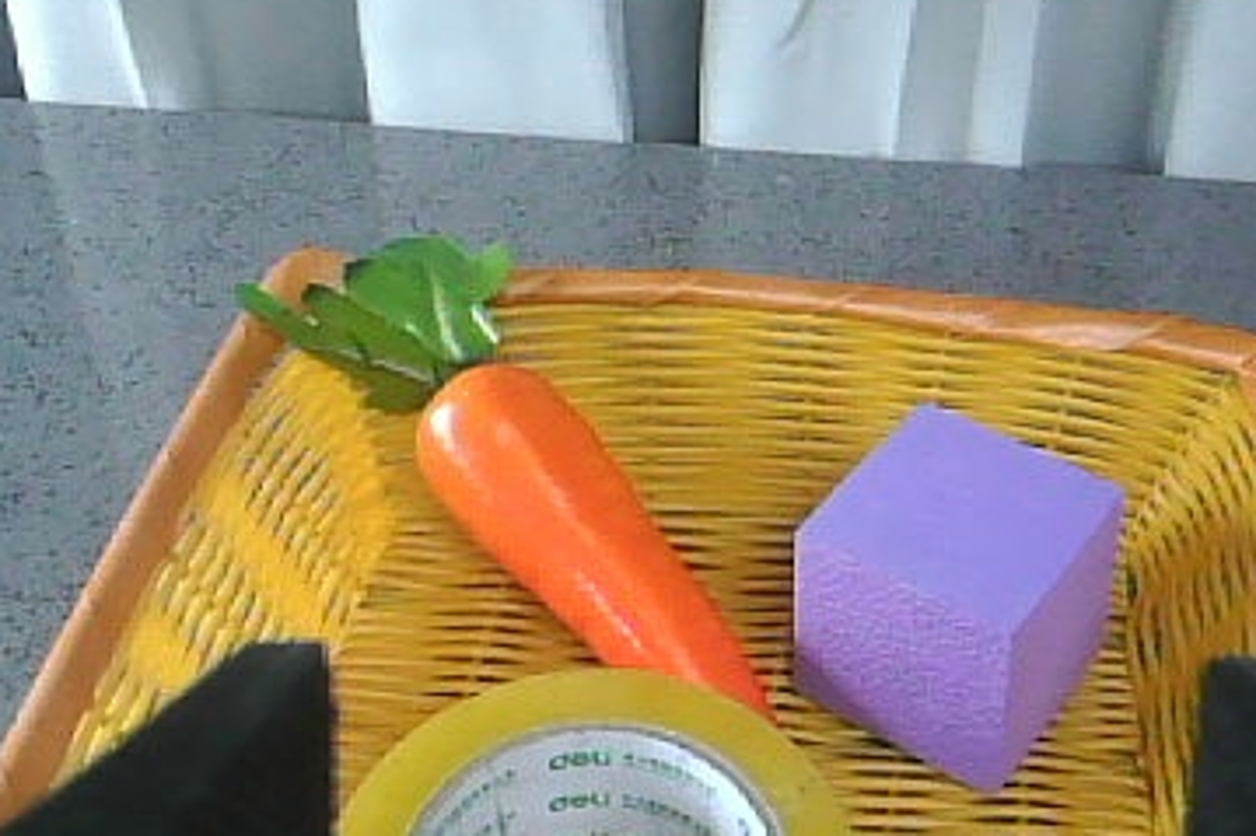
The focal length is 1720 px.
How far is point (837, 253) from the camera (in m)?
0.625
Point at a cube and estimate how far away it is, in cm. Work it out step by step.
Pixel: (953, 568)
Edges: (872, 727), (1028, 446)
Apparent span = sqrt((1028 - 872)^2 + (727 - 446)^2) = 321 px
True span: about 8.2 cm
Depth = focal length * true span / apparent span = 1720 * 8.2 / 321 = 43.9 cm
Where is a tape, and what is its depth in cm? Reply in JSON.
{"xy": [572, 764], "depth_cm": 38.9}
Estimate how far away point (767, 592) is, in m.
0.480
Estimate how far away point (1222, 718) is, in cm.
11.6
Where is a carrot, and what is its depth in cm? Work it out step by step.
Pixel: (516, 463)
Edges: (359, 262), (744, 654)
Apparent span = sqrt((744 - 359)^2 + (654 - 262)^2) = 549 px
True span: about 15.3 cm
Depth = focal length * true span / apparent span = 1720 * 15.3 / 549 = 47.9 cm
